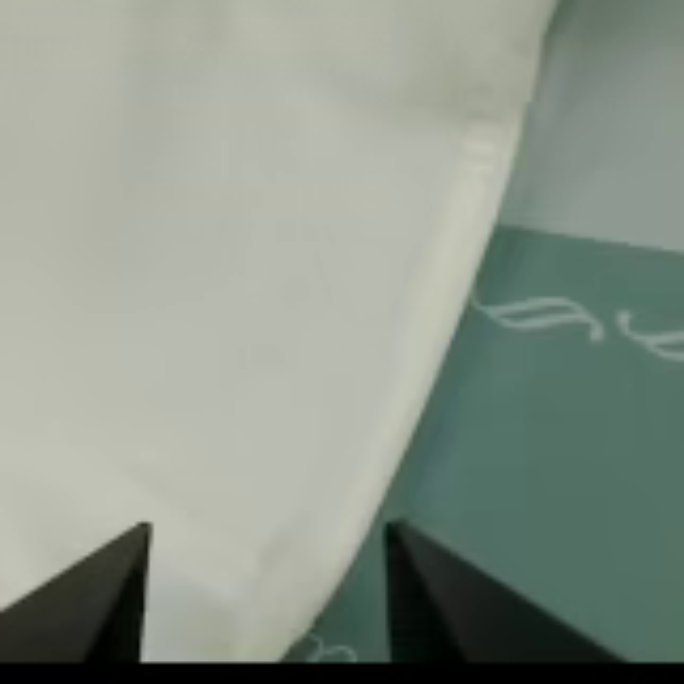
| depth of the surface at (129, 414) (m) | 0.31 |
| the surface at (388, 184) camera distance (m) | 0.24 |
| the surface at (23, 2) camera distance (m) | 0.28 |
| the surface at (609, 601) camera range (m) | 0.25 |
